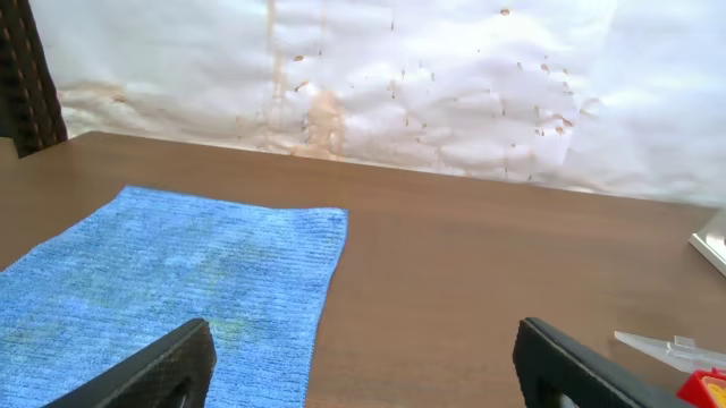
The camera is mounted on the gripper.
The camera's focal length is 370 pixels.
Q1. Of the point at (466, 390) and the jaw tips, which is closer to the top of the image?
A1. The jaw tips.

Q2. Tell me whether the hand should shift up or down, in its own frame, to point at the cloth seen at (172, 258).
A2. Down.

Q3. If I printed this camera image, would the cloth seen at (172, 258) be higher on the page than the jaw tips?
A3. Yes.

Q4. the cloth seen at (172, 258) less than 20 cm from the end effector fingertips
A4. No.

